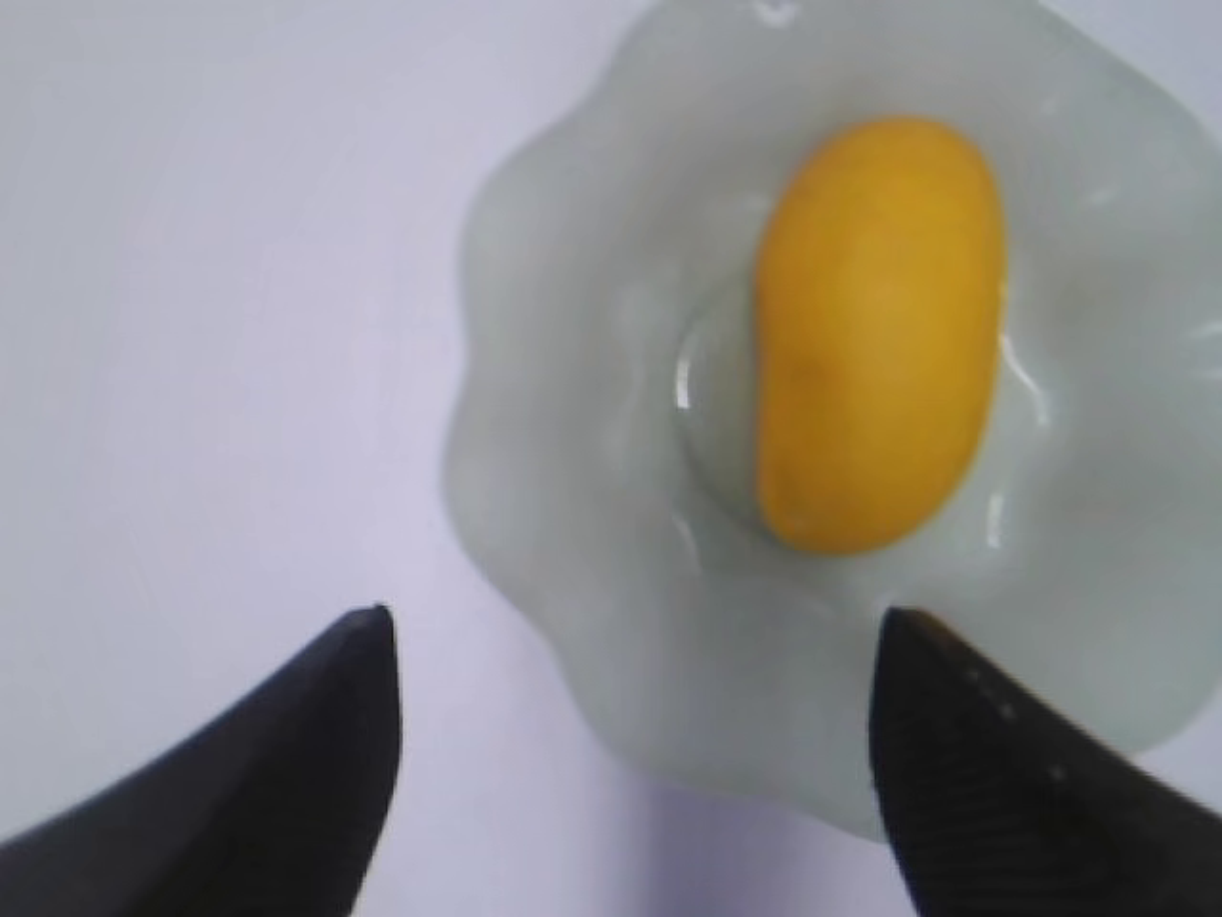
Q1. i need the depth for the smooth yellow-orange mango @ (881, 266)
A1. around 23.6cm

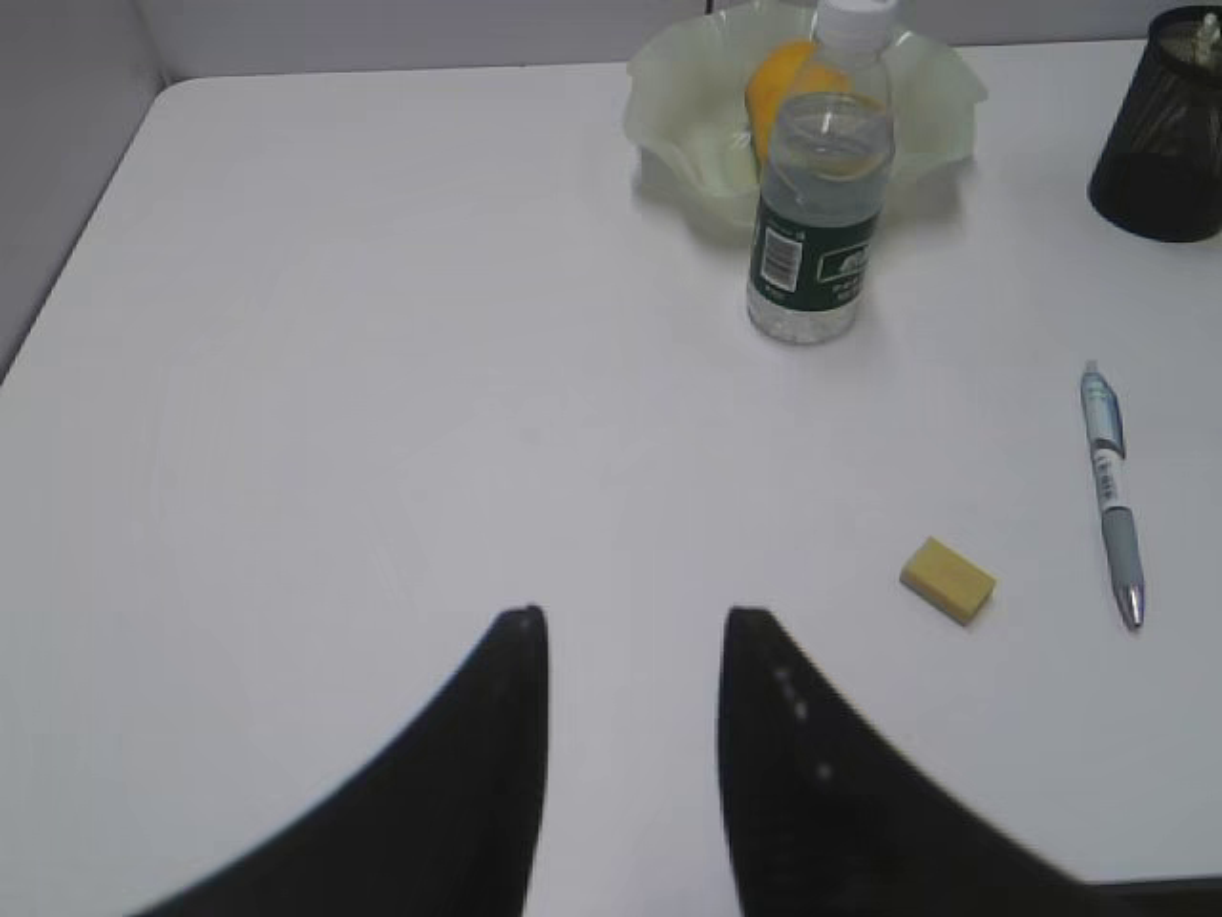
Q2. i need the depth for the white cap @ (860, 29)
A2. around 38.1cm

